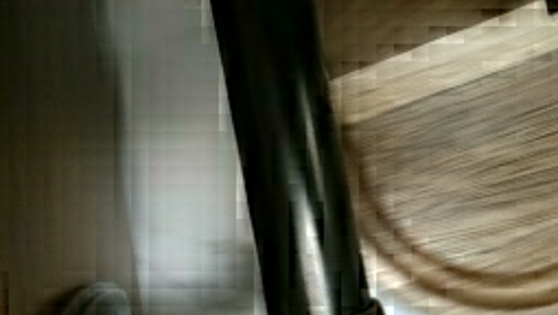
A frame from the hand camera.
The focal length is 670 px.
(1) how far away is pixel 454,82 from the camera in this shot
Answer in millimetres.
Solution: 202 millimeters
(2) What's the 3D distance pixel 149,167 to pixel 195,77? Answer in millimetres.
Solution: 33 millimeters
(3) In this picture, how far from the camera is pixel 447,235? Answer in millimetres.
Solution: 203 millimeters
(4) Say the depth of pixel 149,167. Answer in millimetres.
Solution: 218 millimeters
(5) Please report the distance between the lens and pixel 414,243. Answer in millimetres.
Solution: 202 millimeters
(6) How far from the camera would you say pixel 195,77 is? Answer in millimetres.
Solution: 218 millimeters
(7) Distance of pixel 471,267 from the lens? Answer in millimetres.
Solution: 203 millimeters
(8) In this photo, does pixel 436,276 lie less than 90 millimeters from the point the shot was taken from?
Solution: no
